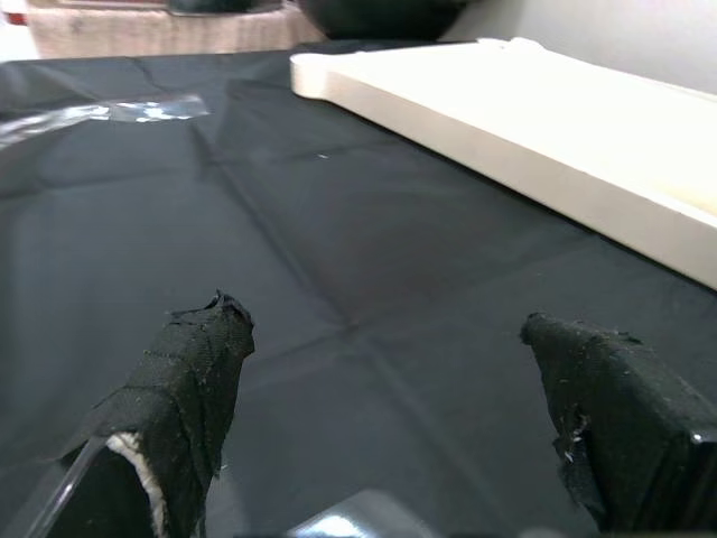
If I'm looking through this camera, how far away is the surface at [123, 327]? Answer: Depth: 21.3 cm.
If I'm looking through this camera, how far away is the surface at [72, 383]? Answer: Depth: 18.5 cm.
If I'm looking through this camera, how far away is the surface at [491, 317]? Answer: Depth: 24.7 cm.
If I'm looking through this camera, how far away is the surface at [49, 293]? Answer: Depth: 22.5 cm.
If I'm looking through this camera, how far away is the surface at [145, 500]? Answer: Depth: 6.2 cm.
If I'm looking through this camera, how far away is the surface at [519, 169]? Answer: Depth: 36.7 cm.
